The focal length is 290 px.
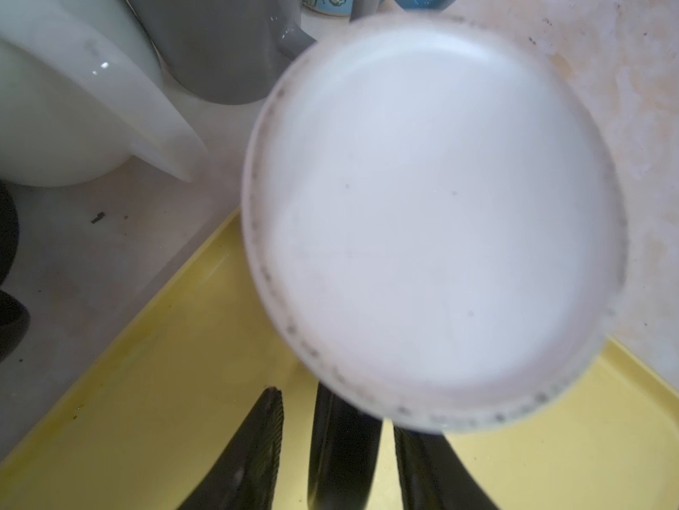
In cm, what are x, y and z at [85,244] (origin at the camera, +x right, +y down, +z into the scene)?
(-11.9, -0.5, 13.1)

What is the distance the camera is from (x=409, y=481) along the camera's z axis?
7.7 centimetres

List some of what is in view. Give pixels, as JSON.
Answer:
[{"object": "dark handle", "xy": [342, 451]}]

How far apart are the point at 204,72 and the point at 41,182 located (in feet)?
0.278

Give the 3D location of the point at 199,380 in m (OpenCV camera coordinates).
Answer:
(-0.063, 0.052, 0.129)

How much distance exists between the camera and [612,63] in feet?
0.663

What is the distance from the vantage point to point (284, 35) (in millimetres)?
121

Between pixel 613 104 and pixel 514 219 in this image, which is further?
pixel 613 104

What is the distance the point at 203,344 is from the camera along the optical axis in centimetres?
13.1

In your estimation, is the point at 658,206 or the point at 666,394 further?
the point at 658,206

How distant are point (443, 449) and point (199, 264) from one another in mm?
114

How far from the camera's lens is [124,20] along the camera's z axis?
100 mm

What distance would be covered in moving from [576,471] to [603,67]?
24.2 cm

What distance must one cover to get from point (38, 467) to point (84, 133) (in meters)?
0.124

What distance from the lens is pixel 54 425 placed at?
114 millimetres

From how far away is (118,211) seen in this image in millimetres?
135

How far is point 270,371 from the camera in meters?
0.134

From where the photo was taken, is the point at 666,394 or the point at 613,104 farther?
the point at 613,104
